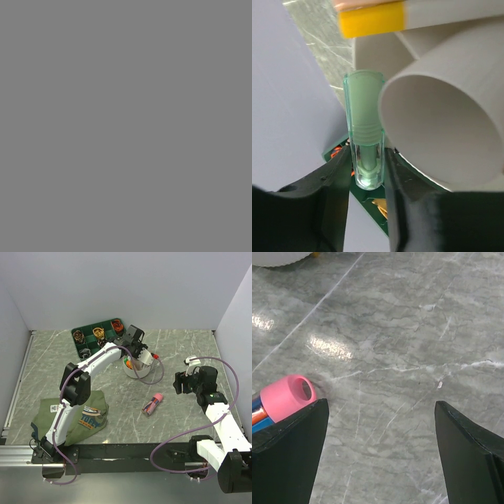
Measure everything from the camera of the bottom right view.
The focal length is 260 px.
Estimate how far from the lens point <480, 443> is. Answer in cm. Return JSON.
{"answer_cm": 8.4}
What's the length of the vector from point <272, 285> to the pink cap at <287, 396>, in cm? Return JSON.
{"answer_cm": 13.5}
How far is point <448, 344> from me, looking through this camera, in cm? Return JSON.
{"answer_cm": 27.1}
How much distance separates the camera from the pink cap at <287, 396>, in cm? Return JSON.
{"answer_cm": 23.8}
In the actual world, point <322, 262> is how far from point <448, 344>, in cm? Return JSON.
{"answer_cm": 16.4}
